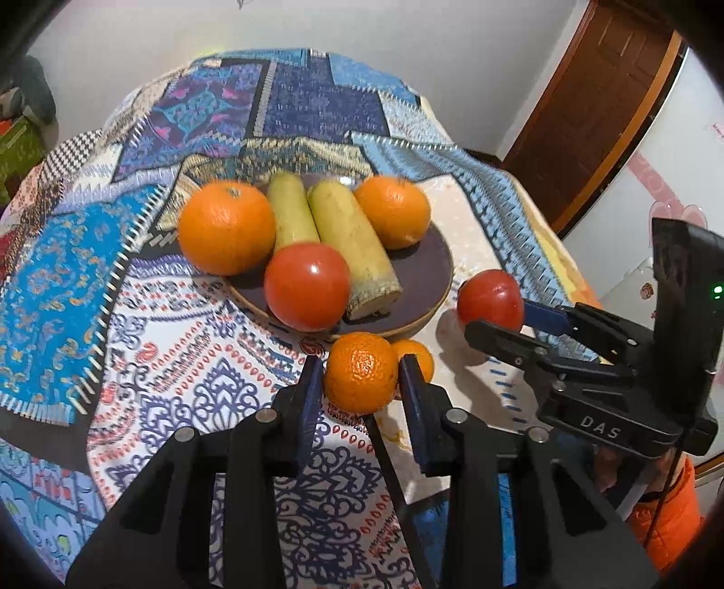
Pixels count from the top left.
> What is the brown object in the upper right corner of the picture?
It is a brown wooden door.
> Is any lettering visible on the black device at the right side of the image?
Yes, there is lettering.
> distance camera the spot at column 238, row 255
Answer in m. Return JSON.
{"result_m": 0.14}
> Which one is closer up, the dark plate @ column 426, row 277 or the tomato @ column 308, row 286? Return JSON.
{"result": "tomato"}
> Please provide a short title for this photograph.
Robotic Grippers Handling Fruit
